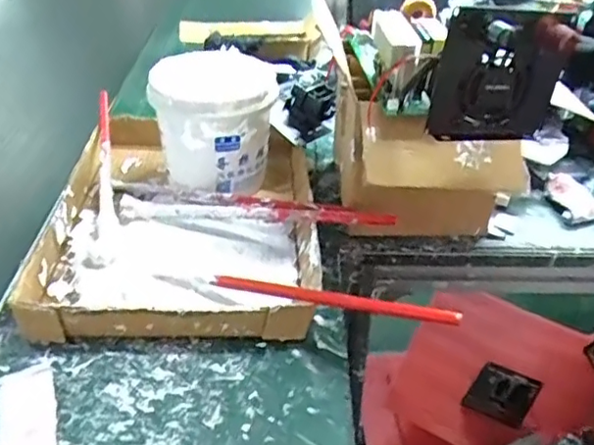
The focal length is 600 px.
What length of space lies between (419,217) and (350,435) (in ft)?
0.717

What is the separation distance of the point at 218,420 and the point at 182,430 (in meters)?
0.025

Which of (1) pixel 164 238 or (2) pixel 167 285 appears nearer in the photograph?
(2) pixel 167 285

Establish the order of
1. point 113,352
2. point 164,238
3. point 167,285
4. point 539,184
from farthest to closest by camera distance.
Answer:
point 539,184
point 164,238
point 167,285
point 113,352

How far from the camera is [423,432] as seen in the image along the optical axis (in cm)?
94.2

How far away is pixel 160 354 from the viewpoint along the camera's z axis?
463mm

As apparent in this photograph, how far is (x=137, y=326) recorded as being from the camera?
466mm

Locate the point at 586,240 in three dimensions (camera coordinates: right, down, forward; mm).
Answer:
(283, 18, 585)

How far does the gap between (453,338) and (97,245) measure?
0.680 metres

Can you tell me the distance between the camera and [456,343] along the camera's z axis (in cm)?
102.9

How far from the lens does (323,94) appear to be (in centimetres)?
70.1

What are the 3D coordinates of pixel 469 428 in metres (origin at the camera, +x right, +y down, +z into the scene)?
(0.276, 0.331, 0.961)

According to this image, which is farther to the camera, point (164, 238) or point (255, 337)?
point (164, 238)

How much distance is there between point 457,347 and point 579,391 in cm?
20.3

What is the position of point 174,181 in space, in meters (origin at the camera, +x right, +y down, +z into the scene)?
(-0.131, -0.044, 0.641)

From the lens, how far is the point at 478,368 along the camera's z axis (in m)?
1.026

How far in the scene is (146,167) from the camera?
2.249 feet

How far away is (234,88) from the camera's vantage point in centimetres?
59.2

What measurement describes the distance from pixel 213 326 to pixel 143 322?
0.175 ft

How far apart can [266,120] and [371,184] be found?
0.170 m

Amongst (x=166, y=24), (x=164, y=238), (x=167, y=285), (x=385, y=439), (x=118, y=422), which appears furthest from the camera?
(x=166, y=24)

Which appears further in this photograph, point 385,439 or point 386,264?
point 385,439

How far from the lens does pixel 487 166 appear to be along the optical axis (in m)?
0.495
